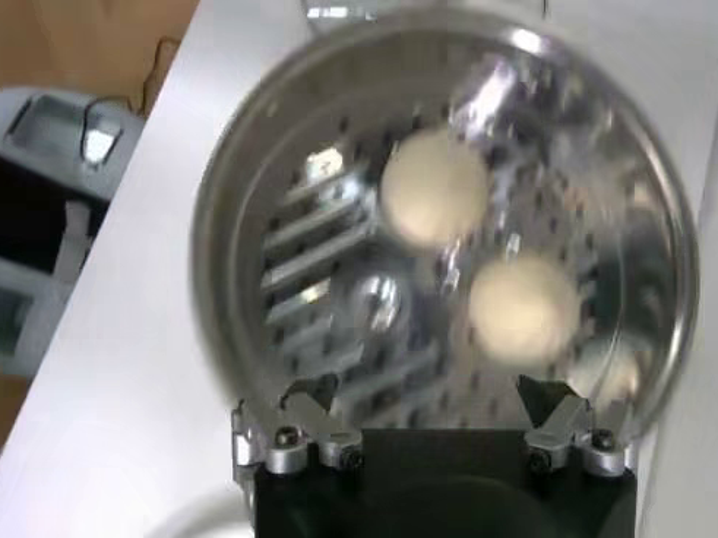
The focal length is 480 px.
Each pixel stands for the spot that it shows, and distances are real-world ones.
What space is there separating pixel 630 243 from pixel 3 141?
1.145 meters

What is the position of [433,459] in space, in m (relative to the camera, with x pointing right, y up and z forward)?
(0.024, -0.060, 0.149)

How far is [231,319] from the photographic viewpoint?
29.3 centimetres

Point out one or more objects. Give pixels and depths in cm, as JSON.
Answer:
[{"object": "steamer", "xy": [256, 236], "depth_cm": 33.5}]

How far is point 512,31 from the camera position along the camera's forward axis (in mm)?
295

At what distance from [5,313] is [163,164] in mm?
703

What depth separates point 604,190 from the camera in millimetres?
327

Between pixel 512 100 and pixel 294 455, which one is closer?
pixel 294 455

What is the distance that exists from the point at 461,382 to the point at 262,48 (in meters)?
0.404

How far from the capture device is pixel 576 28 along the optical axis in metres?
0.534

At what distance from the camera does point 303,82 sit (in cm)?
29.7

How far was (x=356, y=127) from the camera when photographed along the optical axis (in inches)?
13.92

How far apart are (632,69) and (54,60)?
4.129ft

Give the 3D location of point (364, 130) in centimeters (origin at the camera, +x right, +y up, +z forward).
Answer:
(0.5, 10.1, 35.3)

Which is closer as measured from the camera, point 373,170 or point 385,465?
point 385,465

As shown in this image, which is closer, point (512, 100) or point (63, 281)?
point (512, 100)

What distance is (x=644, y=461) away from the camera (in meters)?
0.462

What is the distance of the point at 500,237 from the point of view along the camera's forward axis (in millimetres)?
341
